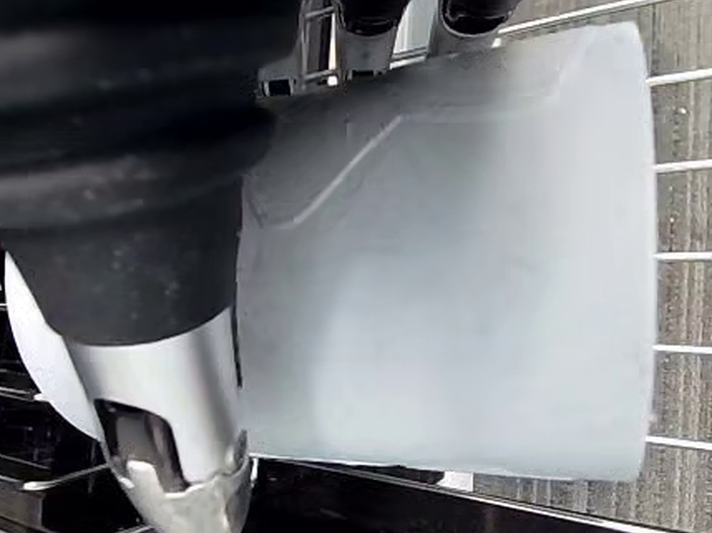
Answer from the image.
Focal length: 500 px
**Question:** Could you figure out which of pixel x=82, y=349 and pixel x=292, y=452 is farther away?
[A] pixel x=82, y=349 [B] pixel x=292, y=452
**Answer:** B

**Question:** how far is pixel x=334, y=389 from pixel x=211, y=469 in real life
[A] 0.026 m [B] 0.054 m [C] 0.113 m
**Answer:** A

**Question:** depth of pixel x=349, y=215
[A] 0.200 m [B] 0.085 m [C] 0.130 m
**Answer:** B

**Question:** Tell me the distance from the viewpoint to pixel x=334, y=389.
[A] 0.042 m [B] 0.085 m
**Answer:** B

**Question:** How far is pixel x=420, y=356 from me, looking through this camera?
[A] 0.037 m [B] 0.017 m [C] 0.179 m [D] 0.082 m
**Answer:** D

